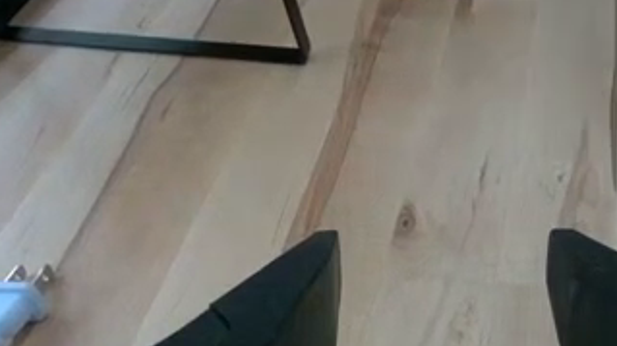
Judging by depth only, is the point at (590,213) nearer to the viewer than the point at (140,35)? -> Yep
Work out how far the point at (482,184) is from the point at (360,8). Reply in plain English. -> It comes to 14.1 cm.
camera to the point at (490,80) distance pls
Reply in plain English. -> Roughly 30.0 cm from the viewpoint.
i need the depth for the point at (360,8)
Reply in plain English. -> Roughly 35.2 cm from the viewpoint.
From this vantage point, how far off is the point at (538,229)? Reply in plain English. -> About 24.4 cm.
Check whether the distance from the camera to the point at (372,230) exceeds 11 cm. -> Yep
